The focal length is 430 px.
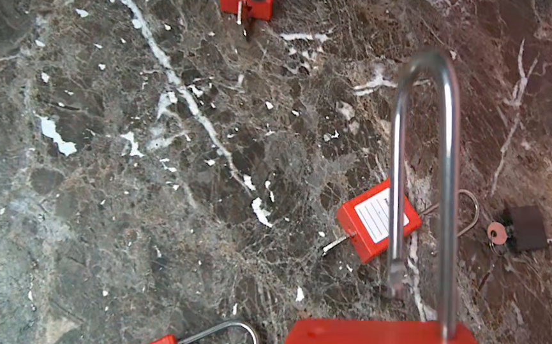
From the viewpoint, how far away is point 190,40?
350 millimetres

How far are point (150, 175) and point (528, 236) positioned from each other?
0.27 meters

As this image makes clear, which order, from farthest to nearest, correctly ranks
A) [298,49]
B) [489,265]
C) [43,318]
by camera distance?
[298,49] > [489,265] > [43,318]

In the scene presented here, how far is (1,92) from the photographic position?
32.3 cm

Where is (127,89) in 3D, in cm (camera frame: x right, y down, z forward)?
(-9.8, -5.3, 33.1)

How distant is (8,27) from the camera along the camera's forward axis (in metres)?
0.34

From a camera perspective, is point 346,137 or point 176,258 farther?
point 346,137

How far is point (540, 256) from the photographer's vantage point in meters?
0.30

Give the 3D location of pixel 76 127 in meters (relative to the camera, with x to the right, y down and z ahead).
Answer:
(-0.124, -0.027, 0.317)

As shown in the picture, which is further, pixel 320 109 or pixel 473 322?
pixel 320 109

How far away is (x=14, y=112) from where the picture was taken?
0.32m

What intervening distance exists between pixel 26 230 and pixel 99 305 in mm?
60

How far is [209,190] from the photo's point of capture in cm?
30.6

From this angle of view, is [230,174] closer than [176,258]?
No

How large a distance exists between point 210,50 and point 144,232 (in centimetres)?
13.8

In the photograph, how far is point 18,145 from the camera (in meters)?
0.31

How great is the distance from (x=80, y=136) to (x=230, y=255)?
0.12m

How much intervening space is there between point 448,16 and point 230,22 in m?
0.20

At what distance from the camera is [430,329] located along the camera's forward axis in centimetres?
8.6

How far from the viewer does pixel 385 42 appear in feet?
1.20

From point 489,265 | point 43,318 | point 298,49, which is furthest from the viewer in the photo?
point 298,49

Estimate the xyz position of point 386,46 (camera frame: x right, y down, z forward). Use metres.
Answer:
(0.097, -0.103, 0.365)

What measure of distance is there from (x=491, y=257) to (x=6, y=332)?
0.30m
